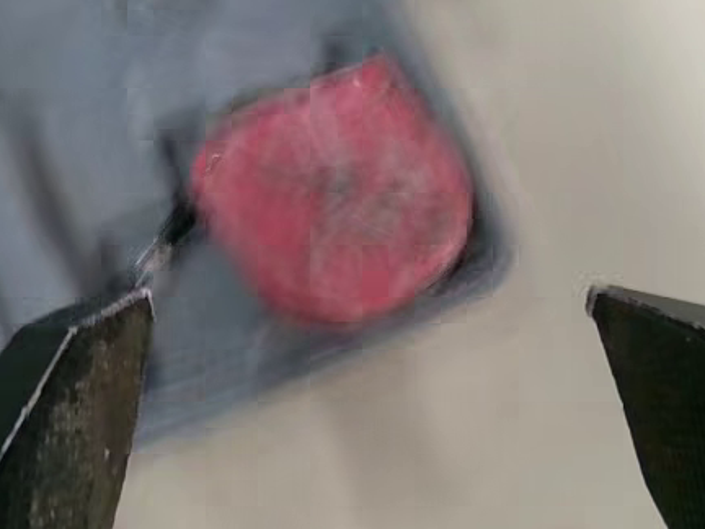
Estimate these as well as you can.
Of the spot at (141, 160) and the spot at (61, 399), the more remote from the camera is the spot at (141, 160).
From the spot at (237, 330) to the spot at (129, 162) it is fifty millimetres.
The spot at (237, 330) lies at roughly one hundred fifty-five millimetres from the camera.
